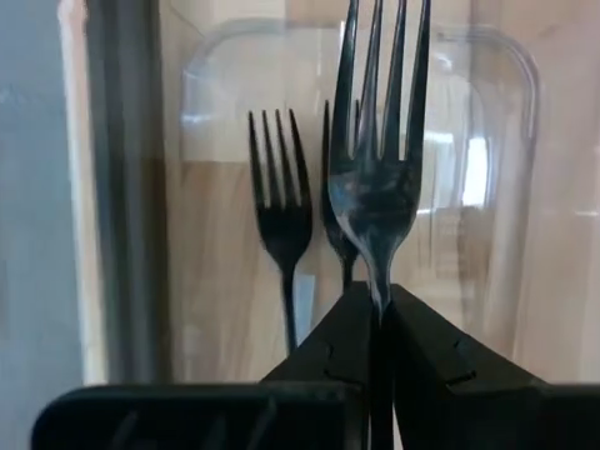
Hey, which is nearer the camera, the spot at pixel (271, 410) or the black fork at (376, 188)?
Answer:
spot at pixel (271, 410)
I want to know how far the spot at pixel (65, 154) is from the camera. Use mm. No need to be exact. Number only.
Answer:
178
which one closer to camera, the spot at pixel (226, 196) or the spot at pixel (494, 361)?
Answer:
spot at pixel (494, 361)
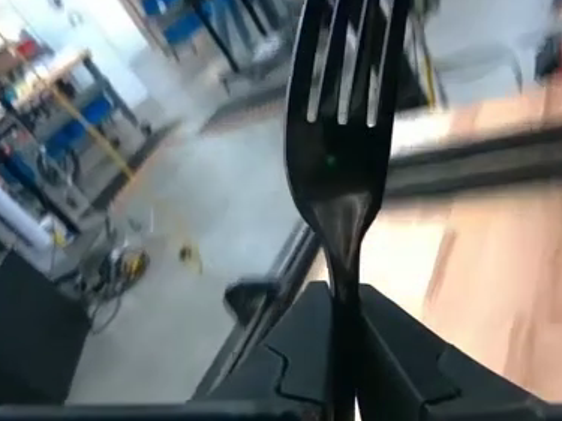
Hey, which is nearer the camera, the spot at pixel (108, 65) or the dark fork at (337, 80)?
Answer:
dark fork at (337, 80)
I want to know how far the spot at pixel (206, 57) is from the camera. Use mm. No need to be exact. Number only.
Answer:
5862
which one closer to camera, the spot at pixel (164, 322) or the spot at pixel (63, 26)?
Answer:
spot at pixel (164, 322)
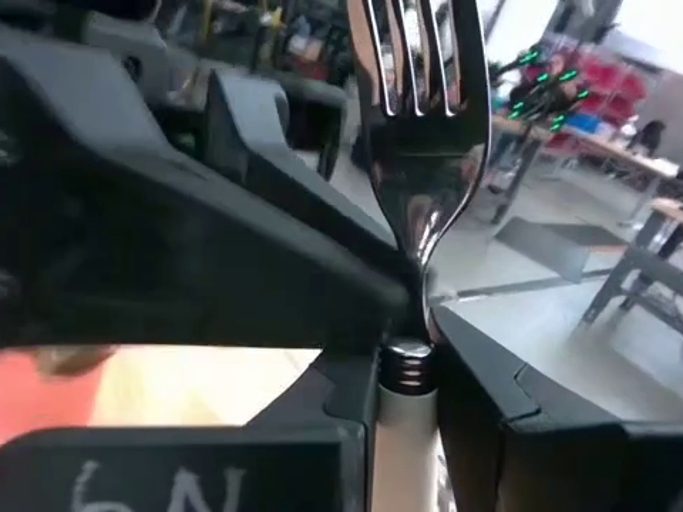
Hey, which is nearer the camera, the shiny silver fork at (421, 114) or the spot at pixel (613, 310)?
Answer:
shiny silver fork at (421, 114)
I want to know how far the spot at pixel (84, 404) is from the camera. Use mm. No need to be exact. Number only.
Answer:
369
which one closer to camera, the spot at pixel (409, 238) or the spot at pixel (514, 374)?
Answer:
spot at pixel (514, 374)
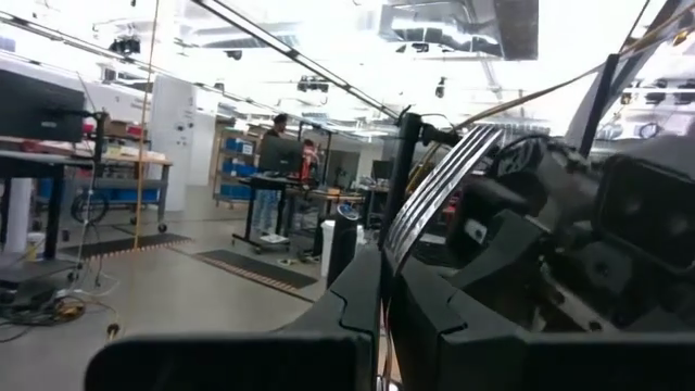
Hey, which is nearer the camera, the spot at pixel (12, 268) or the spot at pixel (321, 139)?
Answer:
spot at pixel (12, 268)
I want to know how far the spot at pixel (198, 70) is from the camera. Use mm. No need to be exact. Number only.
Answer:
5347
which one closer to camera, the spot at pixel (580, 23) or the spot at pixel (182, 187)?
Answer:
spot at pixel (580, 23)
